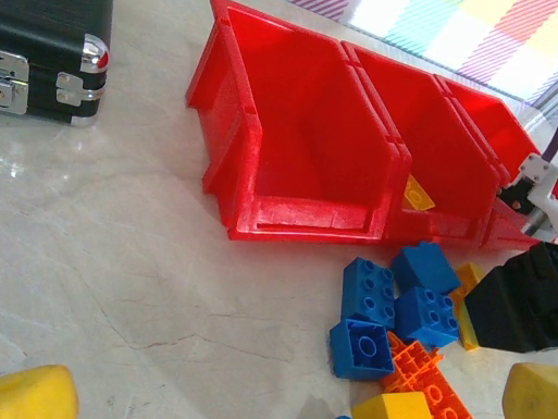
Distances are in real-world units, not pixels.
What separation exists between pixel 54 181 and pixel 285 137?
0.648 feet

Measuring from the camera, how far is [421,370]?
0.879 ft

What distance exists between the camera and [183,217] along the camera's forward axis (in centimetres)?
28.5

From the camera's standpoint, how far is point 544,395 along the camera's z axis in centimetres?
7.8

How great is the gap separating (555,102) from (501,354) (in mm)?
706

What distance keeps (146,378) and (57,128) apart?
17.3 centimetres

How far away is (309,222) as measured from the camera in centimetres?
28.5

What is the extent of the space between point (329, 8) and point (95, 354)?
582 millimetres

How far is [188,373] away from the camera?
224mm

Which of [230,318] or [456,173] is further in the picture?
[456,173]

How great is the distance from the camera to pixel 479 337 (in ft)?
0.978

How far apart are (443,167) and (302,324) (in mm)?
227

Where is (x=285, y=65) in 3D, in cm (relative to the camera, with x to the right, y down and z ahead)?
(0.6, -12.3, 37.0)

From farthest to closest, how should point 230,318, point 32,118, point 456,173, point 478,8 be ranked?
1. point 478,8
2. point 456,173
3. point 32,118
4. point 230,318

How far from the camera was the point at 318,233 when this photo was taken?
0.290m

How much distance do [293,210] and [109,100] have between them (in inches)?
6.41

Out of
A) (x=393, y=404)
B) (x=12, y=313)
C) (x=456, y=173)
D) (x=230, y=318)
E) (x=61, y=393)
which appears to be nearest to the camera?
(x=61, y=393)

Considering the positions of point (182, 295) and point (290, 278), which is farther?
point (290, 278)

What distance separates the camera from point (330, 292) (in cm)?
30.5

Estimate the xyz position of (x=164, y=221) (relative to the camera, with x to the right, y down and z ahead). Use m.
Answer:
(-0.074, 0.008, 0.276)

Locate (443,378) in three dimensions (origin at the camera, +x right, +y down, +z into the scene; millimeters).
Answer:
(106, 109, 269)

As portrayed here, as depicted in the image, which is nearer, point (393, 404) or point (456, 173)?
point (393, 404)

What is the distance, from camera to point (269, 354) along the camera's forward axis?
9.93 inches
